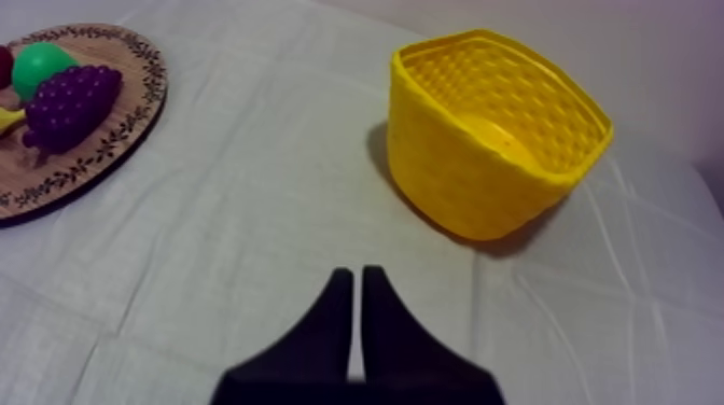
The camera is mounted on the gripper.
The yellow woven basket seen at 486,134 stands 0.104 meters high.
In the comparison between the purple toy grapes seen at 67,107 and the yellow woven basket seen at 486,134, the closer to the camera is the purple toy grapes.
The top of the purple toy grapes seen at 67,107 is 0.048 meters above the work surface.
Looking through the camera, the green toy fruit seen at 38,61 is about 0.277 meters away.
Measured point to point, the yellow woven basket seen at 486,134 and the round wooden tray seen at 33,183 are 0.447 meters apart.
